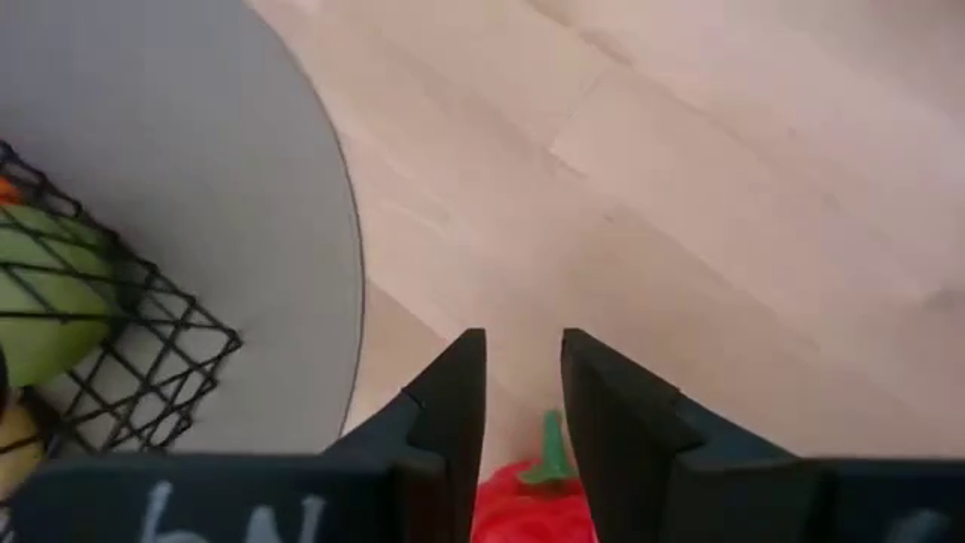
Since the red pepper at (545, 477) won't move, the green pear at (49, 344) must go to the right in the image to meet it.
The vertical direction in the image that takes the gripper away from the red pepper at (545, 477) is up.
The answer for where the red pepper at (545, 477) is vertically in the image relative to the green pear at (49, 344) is down.
